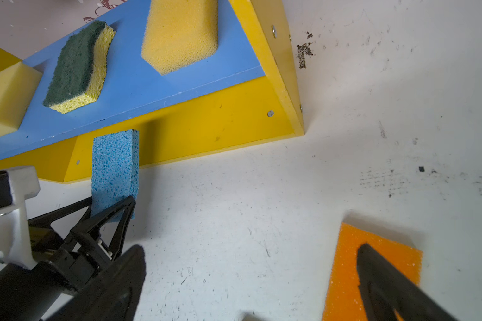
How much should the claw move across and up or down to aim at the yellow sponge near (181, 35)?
left by 6.2 centimeters, up by 7.7 centimeters
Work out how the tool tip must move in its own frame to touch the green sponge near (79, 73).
left by 19.8 centimeters, up by 3.7 centimeters, forward by 18.3 centimeters
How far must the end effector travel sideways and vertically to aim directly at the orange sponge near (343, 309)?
right by 8.4 centimeters, down by 13.2 centimeters
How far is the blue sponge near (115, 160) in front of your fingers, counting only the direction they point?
19.6 centimeters
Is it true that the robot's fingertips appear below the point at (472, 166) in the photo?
yes
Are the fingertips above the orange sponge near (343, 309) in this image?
yes
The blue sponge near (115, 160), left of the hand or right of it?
left
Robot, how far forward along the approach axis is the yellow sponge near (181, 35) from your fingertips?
13.9 centimeters
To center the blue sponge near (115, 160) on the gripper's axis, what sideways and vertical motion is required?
left by 19.8 centimeters, down by 8.2 centimeters
